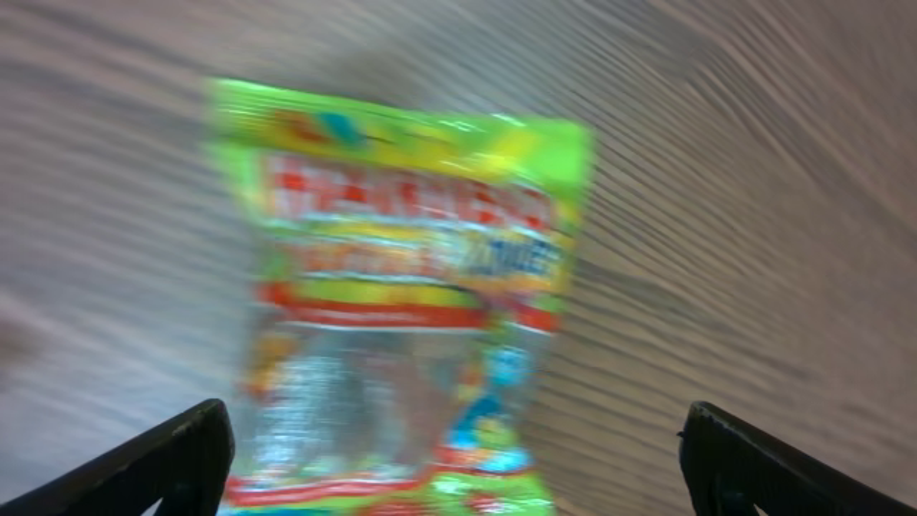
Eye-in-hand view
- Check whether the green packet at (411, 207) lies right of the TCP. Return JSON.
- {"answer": false}
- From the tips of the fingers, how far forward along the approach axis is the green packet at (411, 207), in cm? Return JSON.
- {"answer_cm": 11.5}
